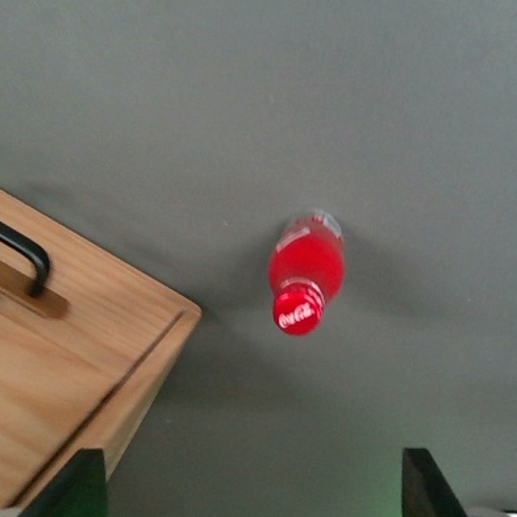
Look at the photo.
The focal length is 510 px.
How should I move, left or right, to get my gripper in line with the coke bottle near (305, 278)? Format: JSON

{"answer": "right"}

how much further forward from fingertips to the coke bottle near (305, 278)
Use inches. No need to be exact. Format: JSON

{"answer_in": 6}

